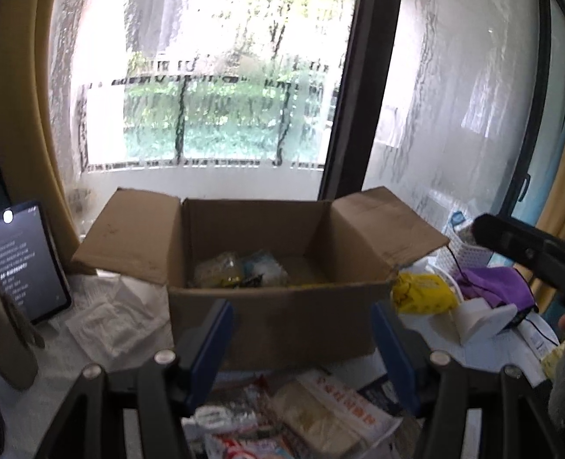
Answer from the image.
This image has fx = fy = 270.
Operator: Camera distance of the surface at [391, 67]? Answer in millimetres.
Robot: 447 millimetres
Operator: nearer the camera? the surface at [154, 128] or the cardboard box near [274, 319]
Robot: the cardboard box near [274, 319]
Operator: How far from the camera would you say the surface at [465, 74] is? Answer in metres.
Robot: 0.484 metres
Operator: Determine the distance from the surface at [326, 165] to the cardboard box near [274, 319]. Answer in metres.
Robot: 0.394 metres
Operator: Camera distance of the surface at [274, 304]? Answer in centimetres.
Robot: 26.8 centimetres
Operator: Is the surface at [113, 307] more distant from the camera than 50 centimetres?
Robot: no
